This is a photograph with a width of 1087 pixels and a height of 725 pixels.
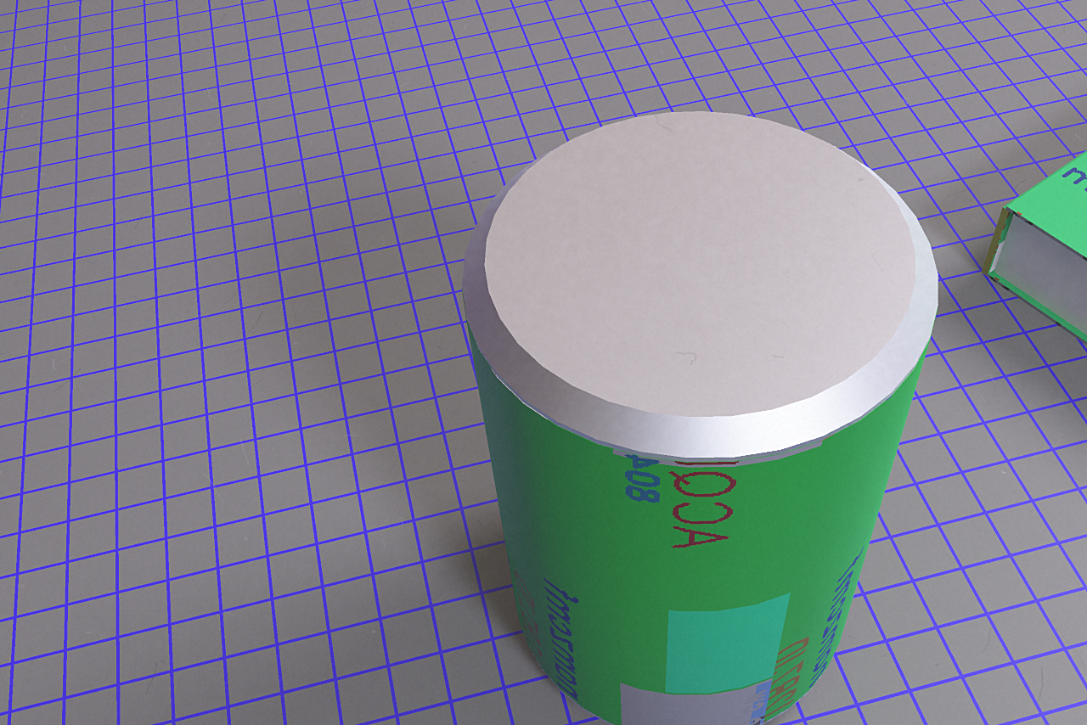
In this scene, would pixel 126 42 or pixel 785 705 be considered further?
pixel 126 42

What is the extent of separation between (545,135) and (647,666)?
0.203 meters

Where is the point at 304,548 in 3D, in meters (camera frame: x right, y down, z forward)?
(-0.057, 0.045, 0.277)

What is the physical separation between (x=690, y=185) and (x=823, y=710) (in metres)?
0.122

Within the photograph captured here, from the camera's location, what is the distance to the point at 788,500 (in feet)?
0.559

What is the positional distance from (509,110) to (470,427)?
0.128 m

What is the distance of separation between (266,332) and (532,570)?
0.141 metres

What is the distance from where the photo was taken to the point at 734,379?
16.2cm

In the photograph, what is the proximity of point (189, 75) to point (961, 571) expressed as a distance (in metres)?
0.297

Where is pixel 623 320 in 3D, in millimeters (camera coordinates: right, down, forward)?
(12, -6, 171)

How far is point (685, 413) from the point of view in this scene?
0.522 ft

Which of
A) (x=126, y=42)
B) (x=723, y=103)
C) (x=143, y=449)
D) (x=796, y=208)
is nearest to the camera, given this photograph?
(x=796, y=208)

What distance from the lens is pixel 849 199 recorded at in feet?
0.603

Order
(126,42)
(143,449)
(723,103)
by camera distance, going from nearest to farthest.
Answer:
(143,449) → (723,103) → (126,42)

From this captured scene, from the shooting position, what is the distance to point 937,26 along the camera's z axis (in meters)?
0.392

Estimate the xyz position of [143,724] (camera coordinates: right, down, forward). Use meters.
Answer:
(-0.087, 0.079, 0.252)

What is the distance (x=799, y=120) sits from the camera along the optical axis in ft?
1.198

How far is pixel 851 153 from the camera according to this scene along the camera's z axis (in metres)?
0.354

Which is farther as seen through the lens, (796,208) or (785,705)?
(785,705)

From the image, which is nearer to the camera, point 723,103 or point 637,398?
point 637,398

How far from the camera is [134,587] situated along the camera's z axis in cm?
27.3

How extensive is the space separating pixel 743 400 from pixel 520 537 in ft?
0.207

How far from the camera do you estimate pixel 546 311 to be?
0.566ft
